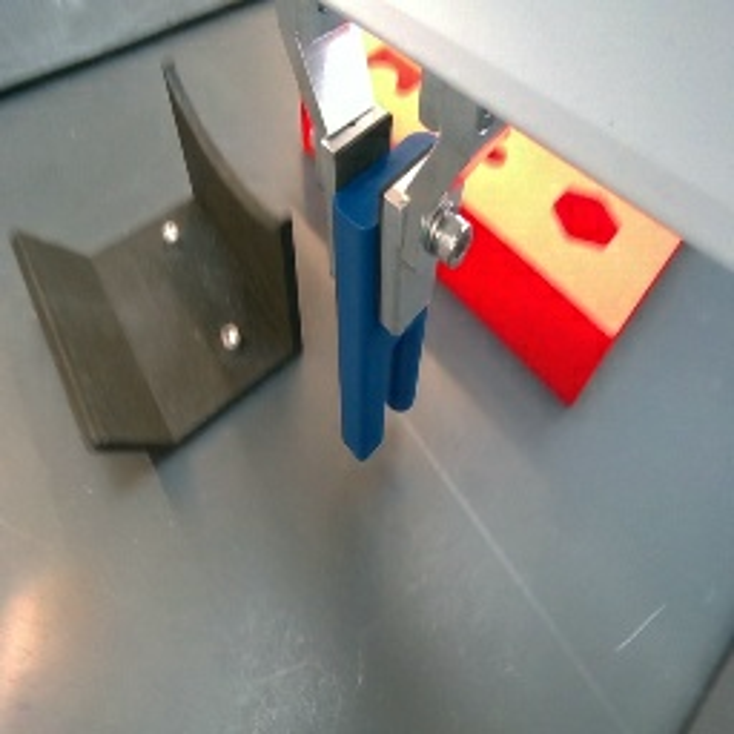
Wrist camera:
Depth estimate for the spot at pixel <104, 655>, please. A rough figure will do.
The range from the camera to the spot at pixel <104, 655> is 0.19 metres.
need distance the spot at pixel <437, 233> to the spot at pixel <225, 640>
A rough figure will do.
The real-world distance between the spot at pixel <437, 233> and the spot at pixel <225, 640> is approximately 0.16 metres.
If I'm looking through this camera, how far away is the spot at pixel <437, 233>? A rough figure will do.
The depth of the spot at pixel <437, 233> is 0.11 metres.
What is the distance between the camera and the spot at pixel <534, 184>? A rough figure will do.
The estimated depth of the spot at pixel <534, 184> from the camera is 0.25 metres.
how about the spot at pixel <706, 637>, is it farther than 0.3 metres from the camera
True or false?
False
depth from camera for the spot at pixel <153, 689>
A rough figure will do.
Measured from the camera, the spot at pixel <153, 689> is 0.18 metres away.
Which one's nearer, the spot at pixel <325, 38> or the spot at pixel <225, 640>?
Looking at the spot at pixel <325, 38> and the spot at pixel <225, 640>, what sits nearer the lens is the spot at pixel <325, 38>.
